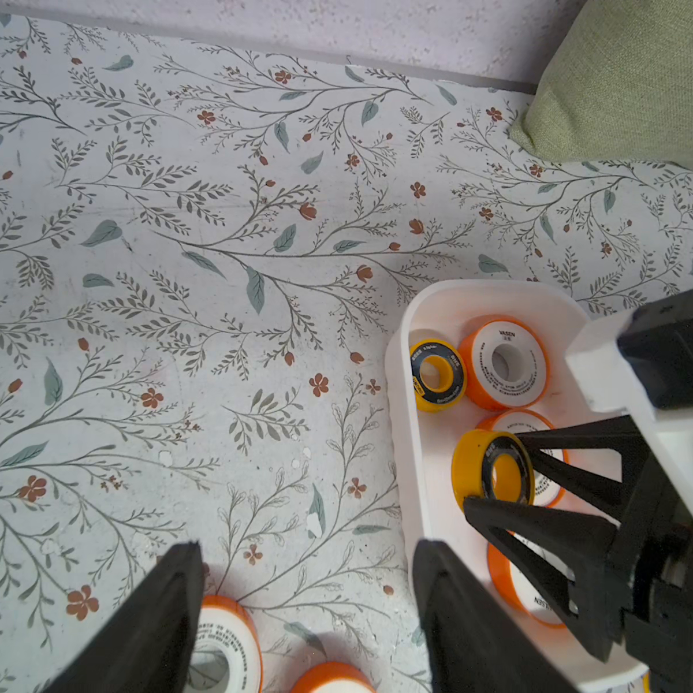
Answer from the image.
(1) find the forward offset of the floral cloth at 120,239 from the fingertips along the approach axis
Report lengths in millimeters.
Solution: 249 millimeters
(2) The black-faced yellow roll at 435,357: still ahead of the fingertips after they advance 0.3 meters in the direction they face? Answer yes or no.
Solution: no
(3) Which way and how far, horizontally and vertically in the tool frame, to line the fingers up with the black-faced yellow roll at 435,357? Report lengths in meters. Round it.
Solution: right 0.09 meters, then down 0.06 meters
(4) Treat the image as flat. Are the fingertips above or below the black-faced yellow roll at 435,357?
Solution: below
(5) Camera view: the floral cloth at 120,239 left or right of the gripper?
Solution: left
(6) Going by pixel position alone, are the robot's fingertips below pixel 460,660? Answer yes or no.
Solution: no
